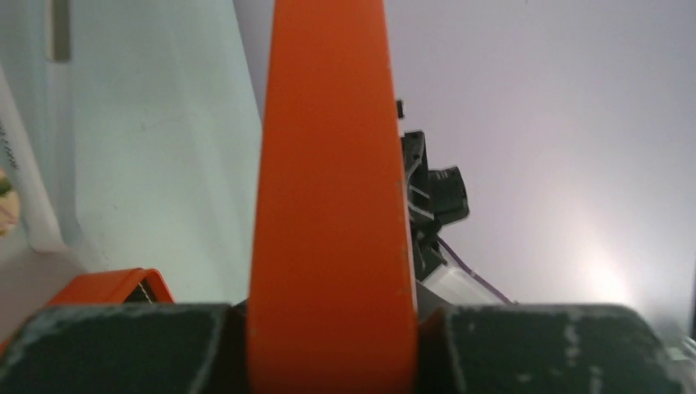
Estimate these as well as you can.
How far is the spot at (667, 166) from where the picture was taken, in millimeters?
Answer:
752mm.
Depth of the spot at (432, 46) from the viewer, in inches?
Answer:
28.0in.
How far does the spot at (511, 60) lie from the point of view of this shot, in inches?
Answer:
27.9in.
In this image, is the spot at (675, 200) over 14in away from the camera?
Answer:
Yes.
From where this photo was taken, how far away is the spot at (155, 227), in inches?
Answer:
14.5in.
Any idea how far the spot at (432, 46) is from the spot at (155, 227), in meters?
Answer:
0.608m.
